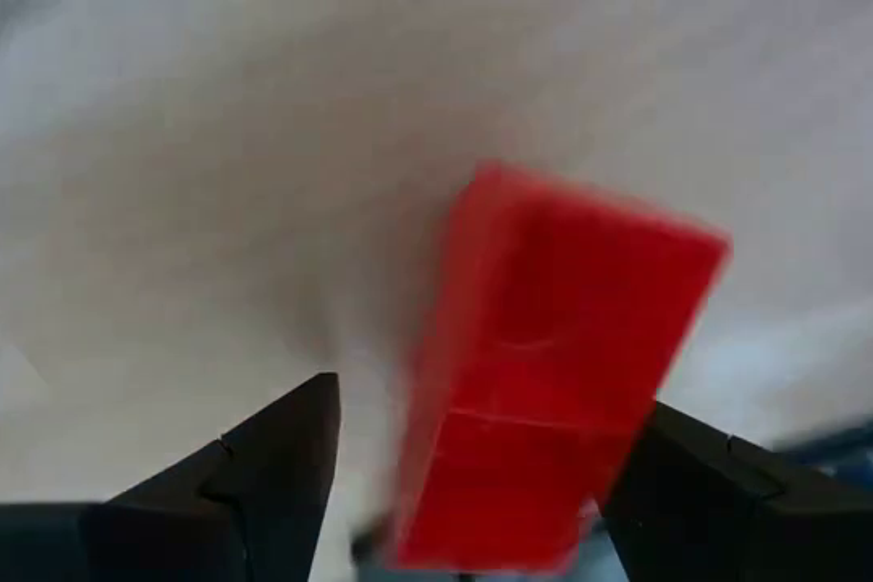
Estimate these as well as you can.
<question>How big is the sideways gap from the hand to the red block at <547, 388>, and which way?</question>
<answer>Right: 1.2 centimeters</answer>
